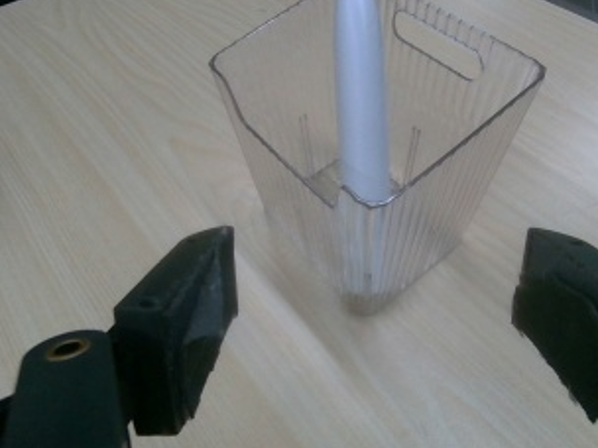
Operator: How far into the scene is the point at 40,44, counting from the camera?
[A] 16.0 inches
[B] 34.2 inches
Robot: A
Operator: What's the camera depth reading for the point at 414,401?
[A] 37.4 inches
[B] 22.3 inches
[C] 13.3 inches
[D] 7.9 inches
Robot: D
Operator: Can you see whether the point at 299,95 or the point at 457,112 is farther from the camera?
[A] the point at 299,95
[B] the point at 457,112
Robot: A
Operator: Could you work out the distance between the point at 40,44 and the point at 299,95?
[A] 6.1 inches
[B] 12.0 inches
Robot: B
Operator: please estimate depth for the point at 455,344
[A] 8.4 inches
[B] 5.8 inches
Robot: A
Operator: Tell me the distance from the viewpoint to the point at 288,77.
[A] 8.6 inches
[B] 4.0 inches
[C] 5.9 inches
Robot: A
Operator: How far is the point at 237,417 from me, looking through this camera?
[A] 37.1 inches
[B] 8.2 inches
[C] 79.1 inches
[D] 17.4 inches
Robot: B
